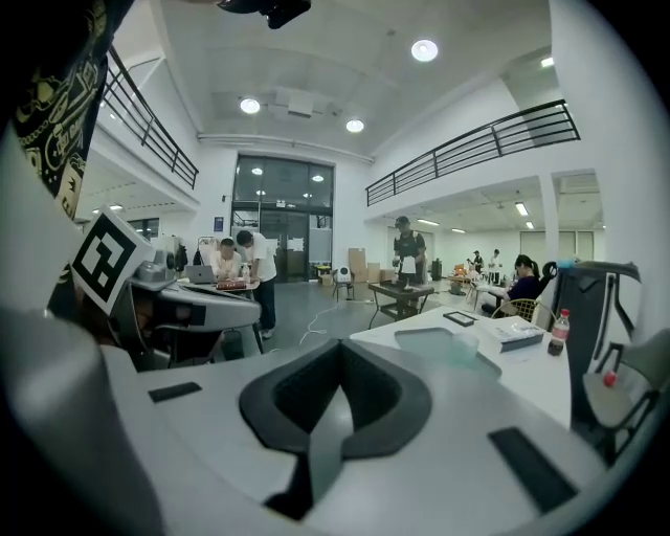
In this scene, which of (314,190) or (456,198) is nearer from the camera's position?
(456,198)

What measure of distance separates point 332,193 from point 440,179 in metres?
3.836

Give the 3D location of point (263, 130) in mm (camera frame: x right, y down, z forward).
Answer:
(-2533, -4310, 3922)

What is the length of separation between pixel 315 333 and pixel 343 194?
197.28 inches

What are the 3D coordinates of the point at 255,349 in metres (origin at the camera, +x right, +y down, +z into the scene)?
(-0.978, 0.980, 1.555)

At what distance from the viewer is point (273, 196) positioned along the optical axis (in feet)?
16.184

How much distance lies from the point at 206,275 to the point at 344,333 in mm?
1812

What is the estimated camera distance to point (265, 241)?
1821 mm

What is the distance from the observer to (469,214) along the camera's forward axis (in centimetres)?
397.2

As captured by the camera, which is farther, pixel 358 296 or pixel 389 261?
pixel 389 261

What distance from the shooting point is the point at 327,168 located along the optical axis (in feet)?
18.254

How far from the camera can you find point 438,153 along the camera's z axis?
3.005m

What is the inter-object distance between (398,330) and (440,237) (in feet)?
22.958

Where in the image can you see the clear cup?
[460,343]

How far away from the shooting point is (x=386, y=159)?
15.754ft

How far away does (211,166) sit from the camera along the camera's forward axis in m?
3.783

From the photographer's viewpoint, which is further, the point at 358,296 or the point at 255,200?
the point at 255,200

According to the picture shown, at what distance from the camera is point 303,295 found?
386.3 cm
